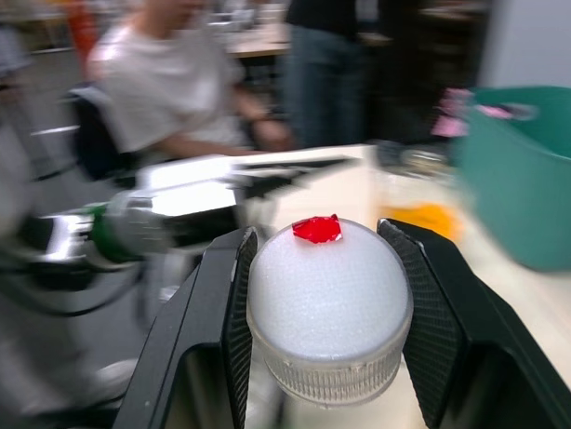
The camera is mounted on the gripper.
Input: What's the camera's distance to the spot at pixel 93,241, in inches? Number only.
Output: 12.2
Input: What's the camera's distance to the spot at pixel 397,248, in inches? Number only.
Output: 3.5
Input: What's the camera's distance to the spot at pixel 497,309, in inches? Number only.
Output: 2.5
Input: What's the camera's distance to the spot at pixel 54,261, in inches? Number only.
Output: 12.5
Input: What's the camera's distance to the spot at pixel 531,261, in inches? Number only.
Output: 16.0
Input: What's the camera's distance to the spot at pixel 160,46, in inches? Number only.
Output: 33.9
